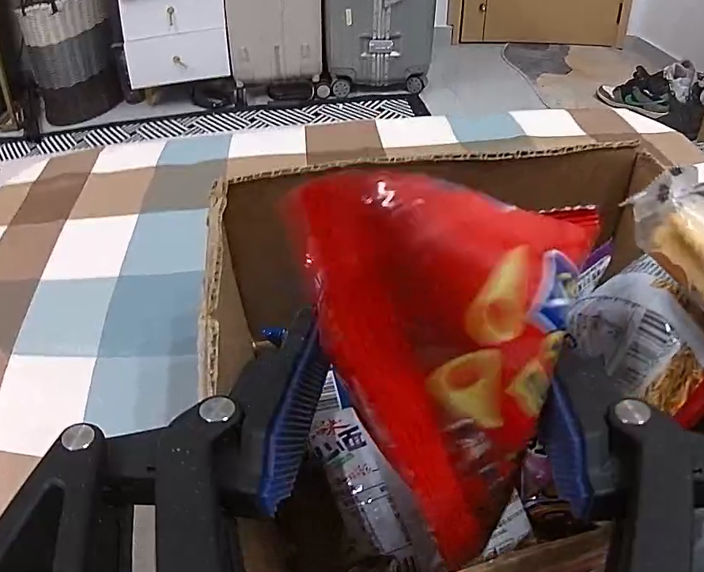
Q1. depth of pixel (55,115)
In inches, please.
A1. 55.9 in

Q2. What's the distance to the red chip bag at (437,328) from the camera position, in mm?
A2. 85 mm

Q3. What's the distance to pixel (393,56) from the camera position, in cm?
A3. 138.2 cm

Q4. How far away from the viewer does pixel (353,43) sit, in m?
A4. 1.352 m

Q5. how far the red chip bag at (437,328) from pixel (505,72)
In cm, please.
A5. 182.4 cm

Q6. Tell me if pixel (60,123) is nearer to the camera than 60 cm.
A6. Nope

